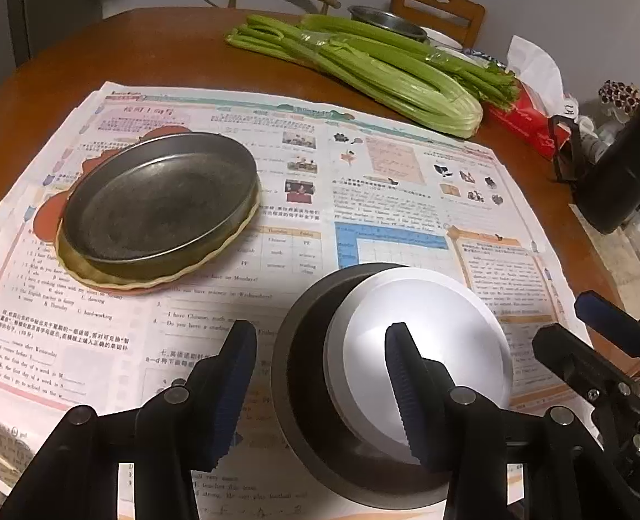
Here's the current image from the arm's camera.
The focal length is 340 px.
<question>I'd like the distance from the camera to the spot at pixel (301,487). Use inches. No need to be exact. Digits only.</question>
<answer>6</answer>
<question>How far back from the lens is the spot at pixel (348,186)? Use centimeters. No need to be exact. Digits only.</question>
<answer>31</answer>
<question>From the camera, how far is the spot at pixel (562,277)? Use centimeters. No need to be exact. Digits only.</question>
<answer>32</answer>
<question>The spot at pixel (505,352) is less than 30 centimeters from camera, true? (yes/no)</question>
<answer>Yes</answer>
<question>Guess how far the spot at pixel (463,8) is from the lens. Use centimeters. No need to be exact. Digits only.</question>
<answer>100</answer>
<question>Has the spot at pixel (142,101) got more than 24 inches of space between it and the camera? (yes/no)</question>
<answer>No</answer>
